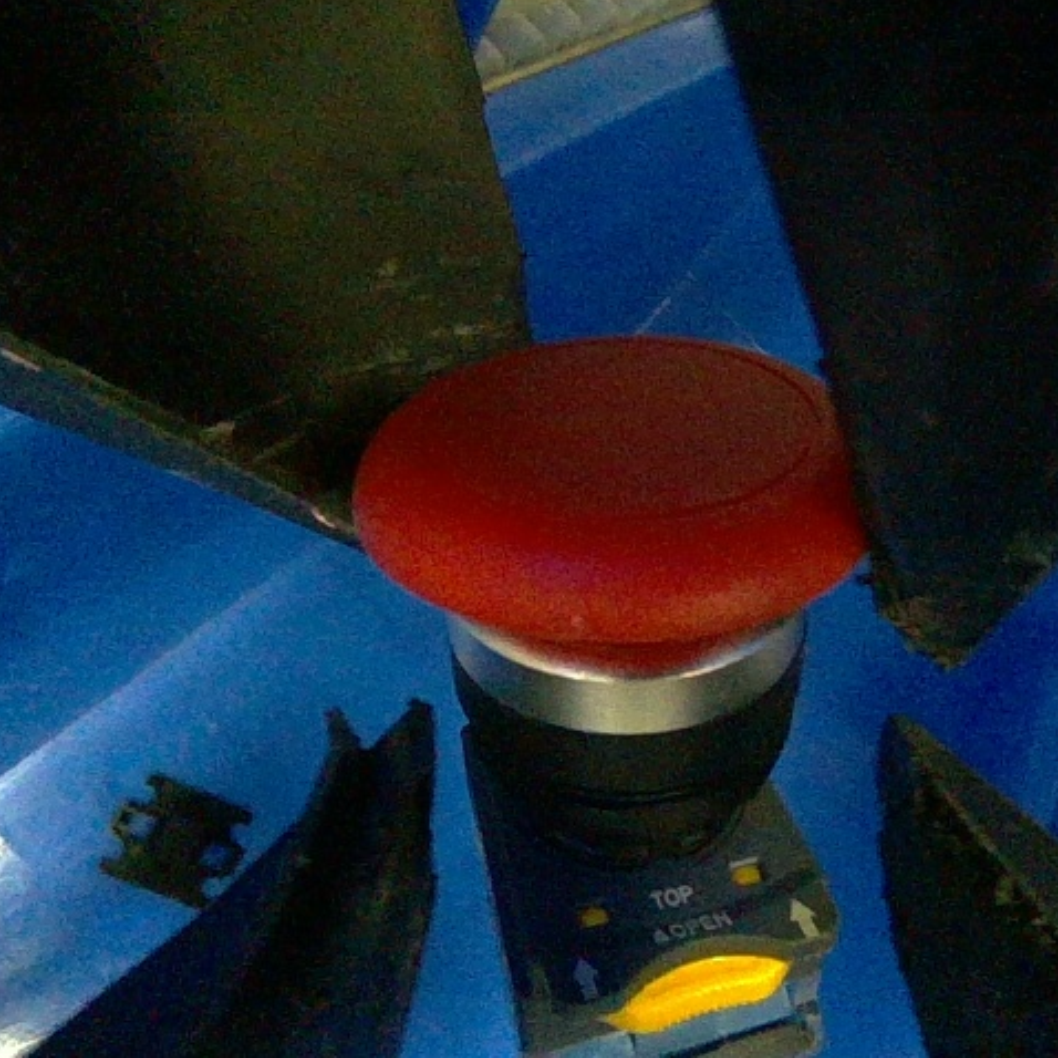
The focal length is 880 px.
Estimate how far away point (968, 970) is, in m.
0.079
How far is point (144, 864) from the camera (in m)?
0.239
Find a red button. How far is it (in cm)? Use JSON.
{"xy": [596, 492], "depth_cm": 6.3}
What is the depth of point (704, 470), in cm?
6.5
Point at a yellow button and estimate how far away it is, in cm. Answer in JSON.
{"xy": [724, 981], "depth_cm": 8.0}
